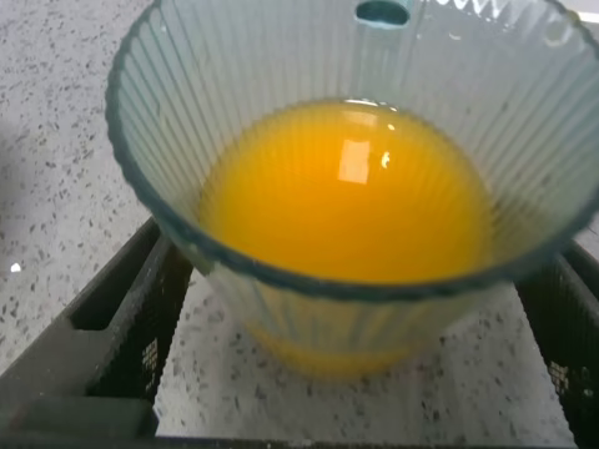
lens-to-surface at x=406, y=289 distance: 48 millimetres
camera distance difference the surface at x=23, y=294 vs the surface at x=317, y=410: 25 millimetres
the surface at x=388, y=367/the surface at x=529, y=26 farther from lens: The surface at x=388, y=367
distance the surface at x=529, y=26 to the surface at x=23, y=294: 191 millimetres
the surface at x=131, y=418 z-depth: 61 millimetres
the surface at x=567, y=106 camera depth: 78 millimetres
